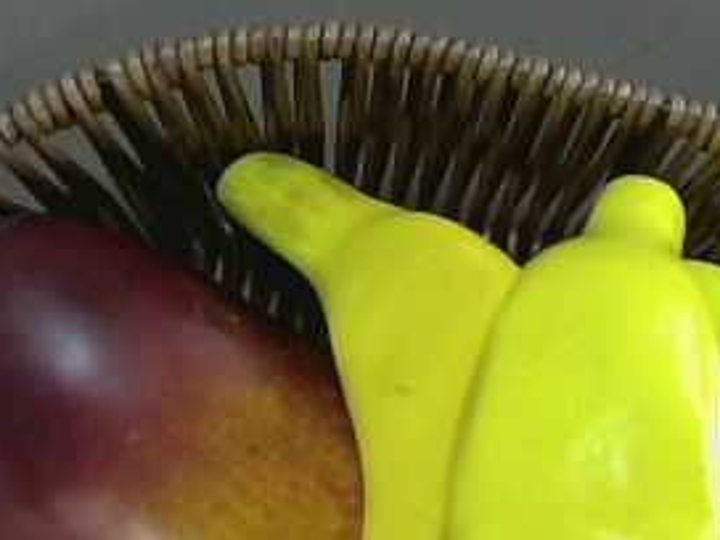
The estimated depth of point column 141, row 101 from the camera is 8.7 inches.
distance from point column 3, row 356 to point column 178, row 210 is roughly 2.1 inches
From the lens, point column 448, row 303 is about 7.2 inches away.
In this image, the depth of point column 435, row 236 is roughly 7.6 inches.
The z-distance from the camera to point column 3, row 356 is 8.0 inches.
